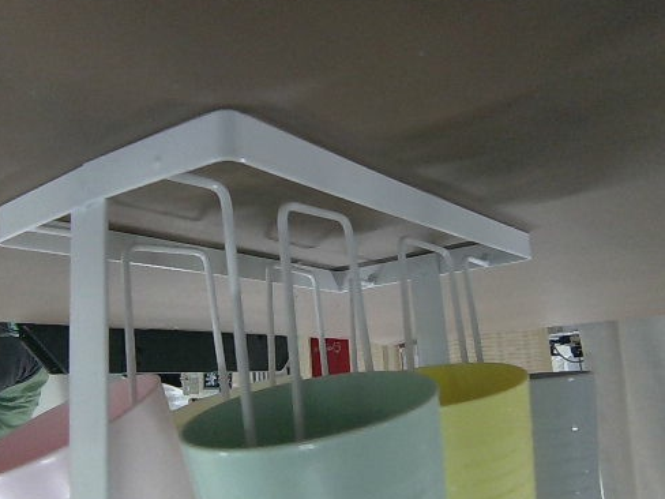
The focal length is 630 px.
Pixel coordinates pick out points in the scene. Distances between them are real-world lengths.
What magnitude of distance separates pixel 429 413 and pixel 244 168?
0.341 feet

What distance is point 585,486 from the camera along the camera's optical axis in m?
0.27

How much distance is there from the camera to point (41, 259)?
33.2cm

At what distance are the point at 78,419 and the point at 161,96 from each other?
100 millimetres

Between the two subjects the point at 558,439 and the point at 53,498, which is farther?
the point at 558,439

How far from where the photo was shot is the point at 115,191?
193 millimetres

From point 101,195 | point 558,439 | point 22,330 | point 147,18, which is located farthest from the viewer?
point 22,330

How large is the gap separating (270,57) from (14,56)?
57mm

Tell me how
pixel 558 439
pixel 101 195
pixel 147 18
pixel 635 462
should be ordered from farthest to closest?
1. pixel 635 462
2. pixel 558 439
3. pixel 101 195
4. pixel 147 18

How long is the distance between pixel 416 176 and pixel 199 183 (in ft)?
0.28

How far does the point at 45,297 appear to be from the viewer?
0.45 m

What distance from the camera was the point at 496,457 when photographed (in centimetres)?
21.4

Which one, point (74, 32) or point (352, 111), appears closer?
point (74, 32)

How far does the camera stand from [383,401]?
8.18 inches

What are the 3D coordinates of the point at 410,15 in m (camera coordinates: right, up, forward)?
(0.017, 0.050, 0.136)

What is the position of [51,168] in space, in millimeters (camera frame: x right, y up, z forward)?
(-93, 27, 207)

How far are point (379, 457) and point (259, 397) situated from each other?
2.65 inches

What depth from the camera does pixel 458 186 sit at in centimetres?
25.4

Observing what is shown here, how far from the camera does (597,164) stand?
237 millimetres

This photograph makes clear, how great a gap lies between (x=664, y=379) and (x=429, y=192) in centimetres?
132.9

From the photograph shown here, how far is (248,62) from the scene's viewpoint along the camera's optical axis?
150 mm

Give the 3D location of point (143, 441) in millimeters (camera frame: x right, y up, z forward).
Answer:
(-65, -66, 216)

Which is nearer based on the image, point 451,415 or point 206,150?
point 206,150
